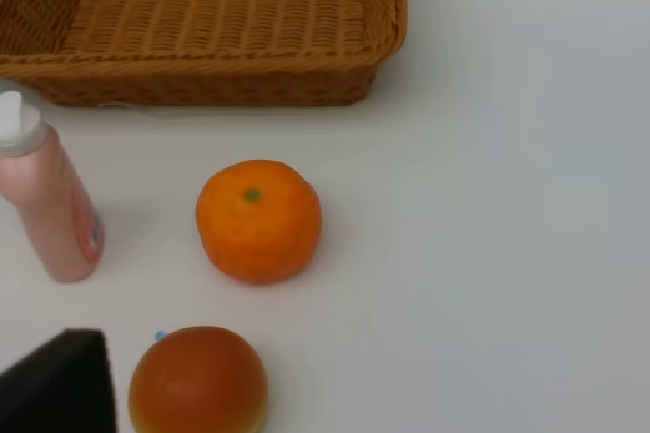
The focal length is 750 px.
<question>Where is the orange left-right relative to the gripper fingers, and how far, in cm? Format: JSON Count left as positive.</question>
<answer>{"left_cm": 7.4}</answer>
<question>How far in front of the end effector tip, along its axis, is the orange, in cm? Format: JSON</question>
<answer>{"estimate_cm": 27.6}</answer>
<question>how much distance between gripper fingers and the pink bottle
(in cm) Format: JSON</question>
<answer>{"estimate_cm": 32.8}</answer>
